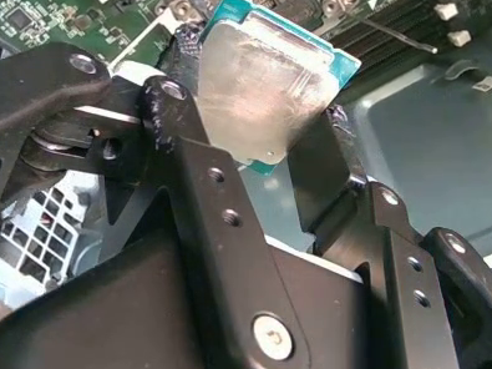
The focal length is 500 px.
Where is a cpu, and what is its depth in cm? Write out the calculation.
Location: (268, 91)
Opposite edges: (200, 54), (311, 117)
Size in pixels = √((311 − 200)² + (117 − 54)²) = 128 px
Actual size ≈ 3.9 cm
Distance from the camera = focal length × actual size / size in pixels = 500 × 3.9 / 128 = 15.2 cm
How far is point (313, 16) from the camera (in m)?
0.285
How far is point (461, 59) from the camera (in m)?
0.292
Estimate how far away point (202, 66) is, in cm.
14.1
